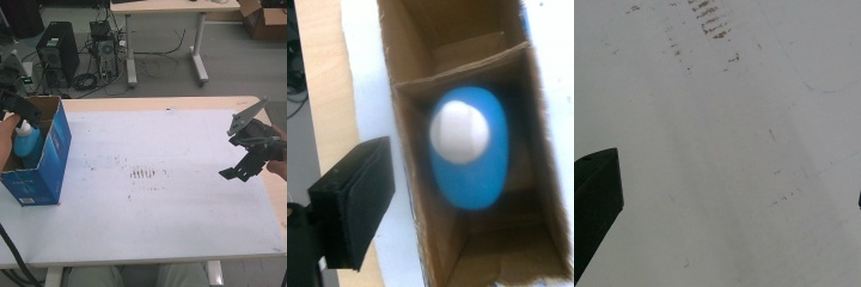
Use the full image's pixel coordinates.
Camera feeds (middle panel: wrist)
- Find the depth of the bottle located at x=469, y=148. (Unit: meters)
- 0.138 meters
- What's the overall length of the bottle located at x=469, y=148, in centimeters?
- 8.0 centimeters
